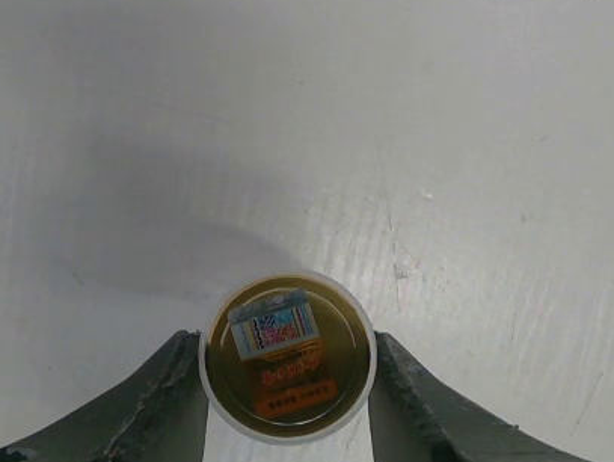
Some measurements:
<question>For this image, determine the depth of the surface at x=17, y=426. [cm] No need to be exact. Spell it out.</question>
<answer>sixteen centimetres</answer>
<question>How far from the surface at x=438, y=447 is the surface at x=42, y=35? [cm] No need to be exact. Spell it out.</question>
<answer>fourteen centimetres</answer>
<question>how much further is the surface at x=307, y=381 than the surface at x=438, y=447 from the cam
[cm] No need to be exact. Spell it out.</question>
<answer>five centimetres</answer>
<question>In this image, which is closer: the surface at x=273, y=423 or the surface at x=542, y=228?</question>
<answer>the surface at x=273, y=423</answer>
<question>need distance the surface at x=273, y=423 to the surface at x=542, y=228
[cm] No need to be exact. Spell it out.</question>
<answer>ten centimetres</answer>
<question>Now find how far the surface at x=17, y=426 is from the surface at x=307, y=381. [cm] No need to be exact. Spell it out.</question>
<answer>nine centimetres</answer>
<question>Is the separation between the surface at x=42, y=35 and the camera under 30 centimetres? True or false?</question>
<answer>true</answer>
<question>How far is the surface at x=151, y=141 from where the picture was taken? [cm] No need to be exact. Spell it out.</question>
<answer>sixteen centimetres</answer>
